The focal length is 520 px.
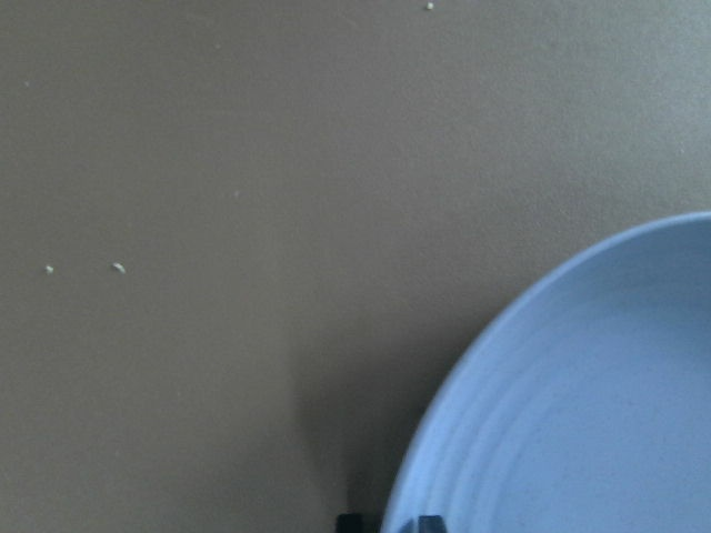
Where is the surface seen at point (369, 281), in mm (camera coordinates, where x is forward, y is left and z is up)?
(157, -4, -4)

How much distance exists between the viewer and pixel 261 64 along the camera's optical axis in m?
0.151

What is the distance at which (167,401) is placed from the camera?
144mm

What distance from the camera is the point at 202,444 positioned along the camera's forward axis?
0.146 meters

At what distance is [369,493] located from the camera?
156 mm

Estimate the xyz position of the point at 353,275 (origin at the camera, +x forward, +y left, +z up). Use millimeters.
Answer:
(156, 1, -2)

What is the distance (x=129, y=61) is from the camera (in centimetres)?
14.4

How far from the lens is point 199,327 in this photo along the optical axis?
14.7 cm

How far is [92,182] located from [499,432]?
13.9 centimetres

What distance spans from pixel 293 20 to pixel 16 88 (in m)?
0.079

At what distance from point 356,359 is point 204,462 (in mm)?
52

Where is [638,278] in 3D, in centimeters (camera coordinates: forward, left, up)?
(16.3, -8.9, -0.3)

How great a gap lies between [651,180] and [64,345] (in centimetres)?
19.1

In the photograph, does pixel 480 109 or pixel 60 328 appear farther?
pixel 480 109

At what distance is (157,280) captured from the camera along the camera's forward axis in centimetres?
14.4

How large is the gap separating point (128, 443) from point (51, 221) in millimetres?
64

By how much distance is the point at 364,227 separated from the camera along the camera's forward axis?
0.157 meters

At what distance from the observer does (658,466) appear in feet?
0.554

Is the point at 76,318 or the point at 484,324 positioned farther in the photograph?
the point at 484,324

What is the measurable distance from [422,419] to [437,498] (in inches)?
0.89
